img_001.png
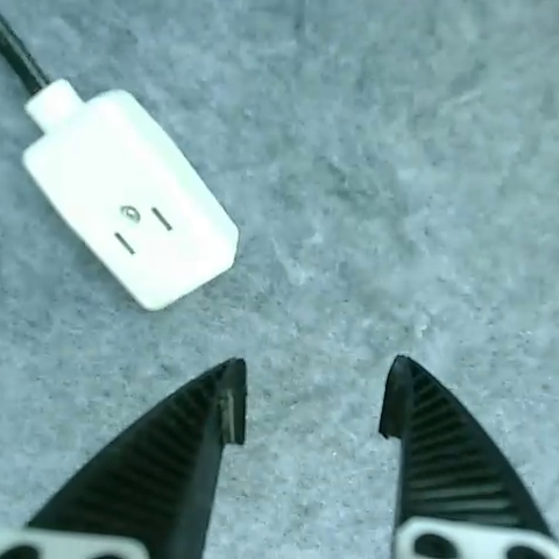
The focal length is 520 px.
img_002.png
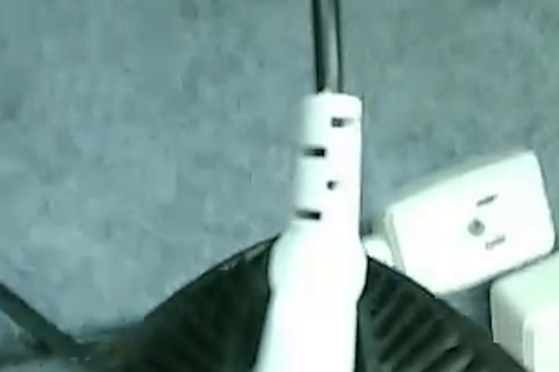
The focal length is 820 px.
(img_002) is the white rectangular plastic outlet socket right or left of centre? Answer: right
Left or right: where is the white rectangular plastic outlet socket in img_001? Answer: left
